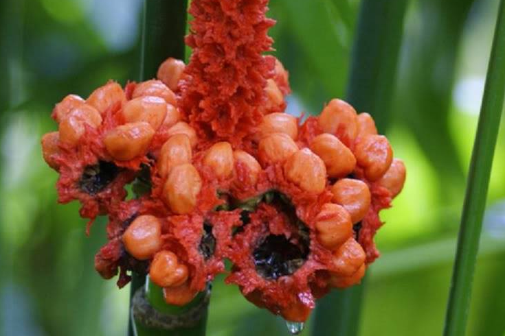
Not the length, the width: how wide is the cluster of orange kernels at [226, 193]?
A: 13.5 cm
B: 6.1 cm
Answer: B
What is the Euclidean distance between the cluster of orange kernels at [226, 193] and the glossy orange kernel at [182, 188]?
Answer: 1.1 cm
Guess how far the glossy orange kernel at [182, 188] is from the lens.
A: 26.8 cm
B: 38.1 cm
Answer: A
